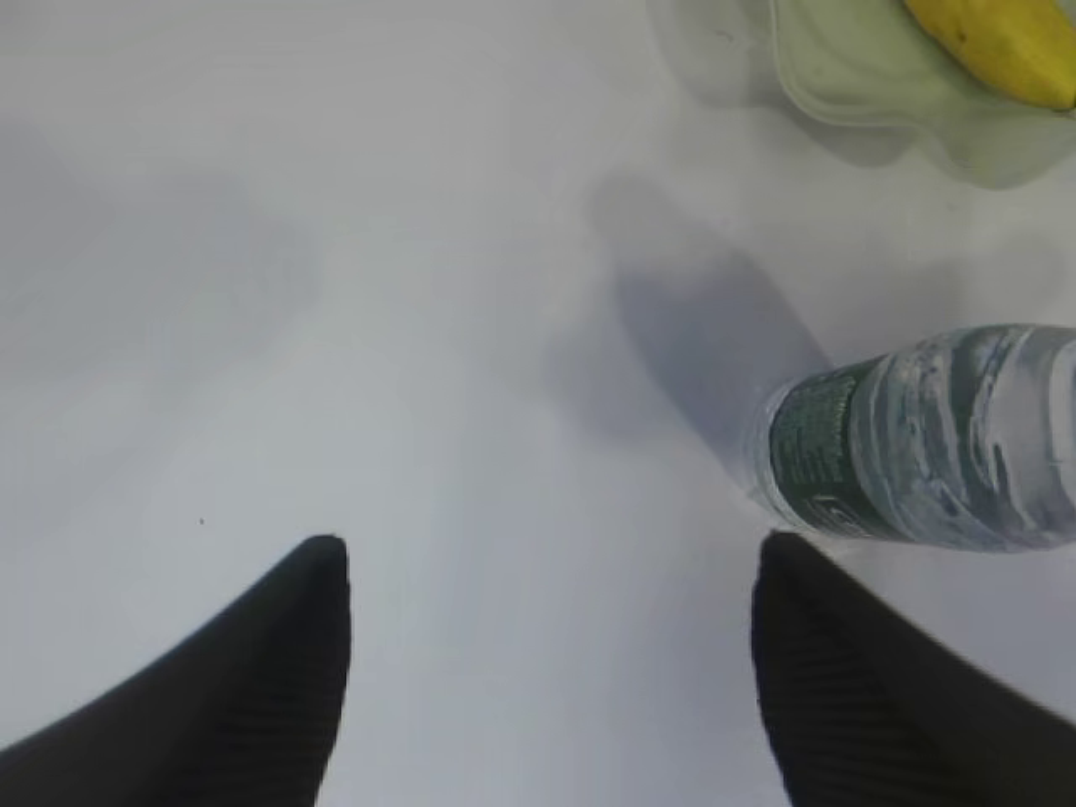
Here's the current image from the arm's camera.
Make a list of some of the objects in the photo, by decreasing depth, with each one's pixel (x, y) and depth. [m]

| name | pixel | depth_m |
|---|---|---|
| clear plastic container | [843, 63] | 0.331 |
| yellow banana | [1023, 49] | 0.315 |
| clear plastic bottle | [965, 439] | 0.191 |

